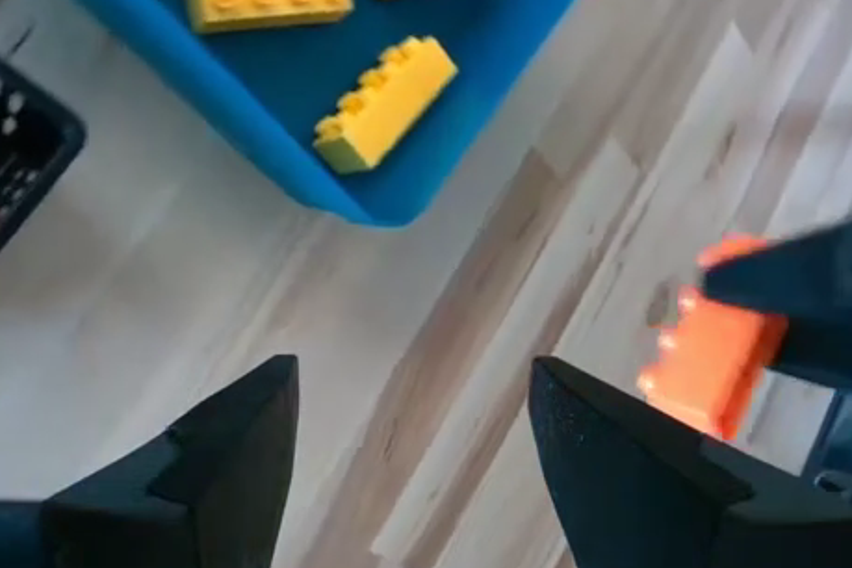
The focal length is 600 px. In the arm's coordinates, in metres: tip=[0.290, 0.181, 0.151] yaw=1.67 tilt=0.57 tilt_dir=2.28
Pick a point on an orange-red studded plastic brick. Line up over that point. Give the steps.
Orange-red studded plastic brick: at (719, 349)
Where the gripper would land: (214, 316)
Gap right in the image ≈ 0.145 m
Gap up in the image ≈ -0.008 m
Image right, in the arm's axes = (cos(yaw), sin(yaw)) = (cos(1.67), sin(1.67)) = (-0.099, 0.995)
Image up, in the arm's axes = (-sin(yaw), cos(yaw)) = (-0.995, -0.099)
Move = gap right × image right + gap up × image up = 0.145 × (-0.099, 0.995) + (-0.008) × (-0.995, -0.099) = (-0.006, 0.145) m
New position = tip + move = (0.290, 0.181) + (-0.006, 0.145) = (0.284, 0.326) m
Length of the move = √((-0.006)² + 0.145²) = 0.145 m
Lined up before the move (within 0.02 m)? 0.145 ≥ 0.02, so no
